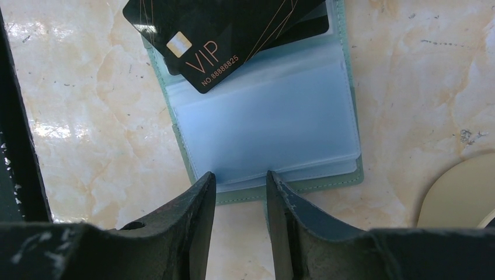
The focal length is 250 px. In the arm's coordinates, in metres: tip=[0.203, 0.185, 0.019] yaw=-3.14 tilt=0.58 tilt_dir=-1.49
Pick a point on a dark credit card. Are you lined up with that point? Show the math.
Dark credit card: pixel (206, 34)
Spot straight below the gripper: (240, 176)
Error right in the image ≈ -0.016 m
Error up in the image ≈ 0.076 m
Image right, in the arm's axes = (cos(yaw), sin(yaw)) = (cos(-3.14), sin(-3.14)) = (-1.000, -0.002)
Image up, in the arm's axes = (-sin(yaw), cos(yaw)) = (0.002, -1.000)
Move = error right * image right + error up * image up = -0.016 * (-1.000, -0.002) + 0.076 * (0.002, -1.000) = (0.016, -0.076) m
New position = tip + move = (0.203, 0.185) + (0.016, -0.076) = (0.219, 0.109) m
Distance to move = sqrt(0.016^2 + (-0.076)^2) = 0.078 m
Lined up (within 0.02 m)? 0.078 >= 0.02, so no
